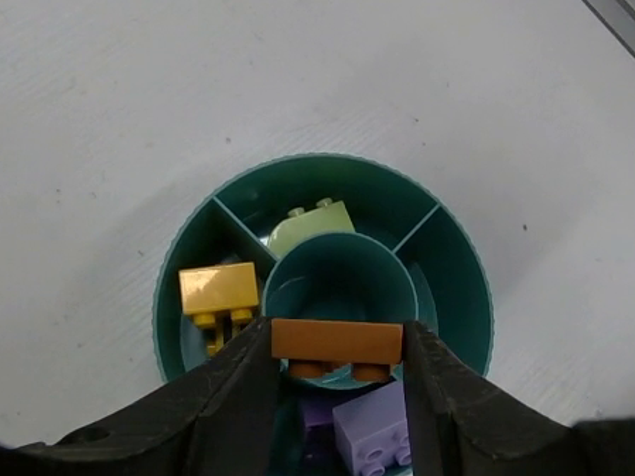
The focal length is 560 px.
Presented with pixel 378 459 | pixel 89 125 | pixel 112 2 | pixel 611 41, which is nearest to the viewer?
pixel 378 459

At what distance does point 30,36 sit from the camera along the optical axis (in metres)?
0.353

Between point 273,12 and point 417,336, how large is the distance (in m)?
0.313

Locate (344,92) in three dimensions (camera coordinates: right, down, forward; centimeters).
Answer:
(1.8, -9.6, 37.1)

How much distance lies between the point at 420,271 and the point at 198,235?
0.132 metres

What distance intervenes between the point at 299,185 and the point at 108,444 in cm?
21.5

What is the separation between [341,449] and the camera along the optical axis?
23.1 cm

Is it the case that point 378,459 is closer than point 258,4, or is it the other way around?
point 378,459

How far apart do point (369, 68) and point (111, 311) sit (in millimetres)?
225

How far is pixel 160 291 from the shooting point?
232 millimetres

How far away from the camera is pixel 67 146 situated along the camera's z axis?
0.338 m

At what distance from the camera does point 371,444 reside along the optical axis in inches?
8.44

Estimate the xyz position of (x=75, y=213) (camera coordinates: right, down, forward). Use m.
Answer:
(-0.138, -0.013, 0.329)

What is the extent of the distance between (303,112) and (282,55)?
0.041m

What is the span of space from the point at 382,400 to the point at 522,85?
0.889ft

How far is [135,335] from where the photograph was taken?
1.036ft

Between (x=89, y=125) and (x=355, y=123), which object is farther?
(x=355, y=123)

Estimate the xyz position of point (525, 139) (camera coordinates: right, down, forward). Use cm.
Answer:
(14.6, -6.9, 38.1)

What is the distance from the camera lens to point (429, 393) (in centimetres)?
9.0

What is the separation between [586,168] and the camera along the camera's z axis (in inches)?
15.03

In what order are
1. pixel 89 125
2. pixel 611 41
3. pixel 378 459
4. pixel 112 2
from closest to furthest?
pixel 378 459 → pixel 89 125 → pixel 112 2 → pixel 611 41

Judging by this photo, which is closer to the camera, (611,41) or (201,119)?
(201,119)

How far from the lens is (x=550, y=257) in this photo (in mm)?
361
